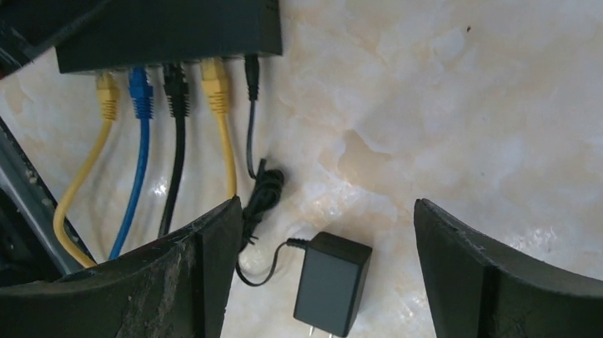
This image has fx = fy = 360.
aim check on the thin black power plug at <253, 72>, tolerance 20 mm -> no
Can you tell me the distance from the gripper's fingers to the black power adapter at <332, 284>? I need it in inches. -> 2.8 in
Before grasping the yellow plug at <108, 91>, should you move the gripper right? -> no
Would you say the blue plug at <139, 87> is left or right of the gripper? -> left
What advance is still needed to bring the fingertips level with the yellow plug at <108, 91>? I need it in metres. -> 0.111 m
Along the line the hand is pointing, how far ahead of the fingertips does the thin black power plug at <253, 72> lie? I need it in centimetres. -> 9.2 cm
